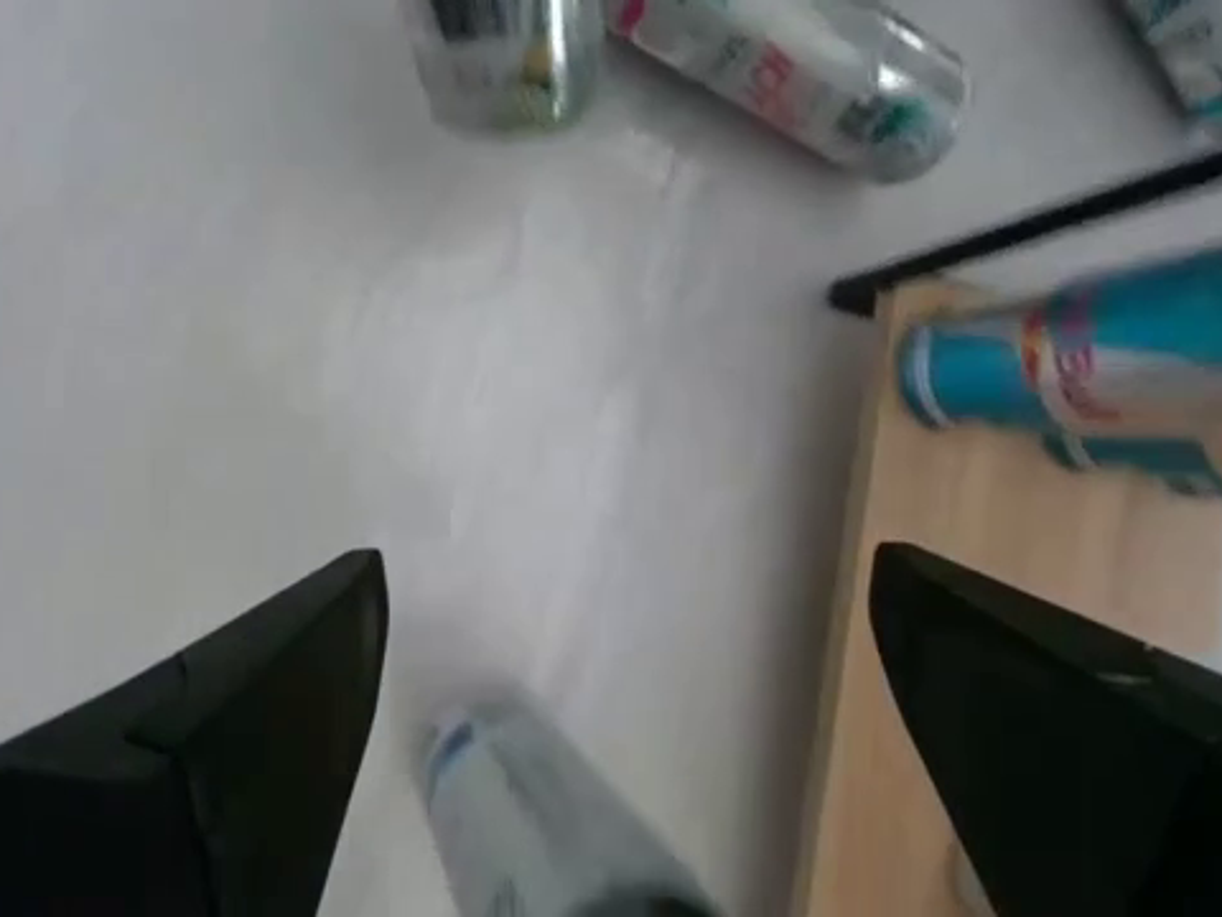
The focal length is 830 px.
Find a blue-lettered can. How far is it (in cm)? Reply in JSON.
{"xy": [1200, 342], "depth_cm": 21.3}
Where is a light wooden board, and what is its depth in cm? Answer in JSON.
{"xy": [1093, 538], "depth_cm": 35.4}
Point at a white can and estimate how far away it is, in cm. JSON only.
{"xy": [548, 852], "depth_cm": 20.1}
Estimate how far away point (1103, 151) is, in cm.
41.3
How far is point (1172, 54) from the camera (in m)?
0.396
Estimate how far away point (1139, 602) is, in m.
0.362
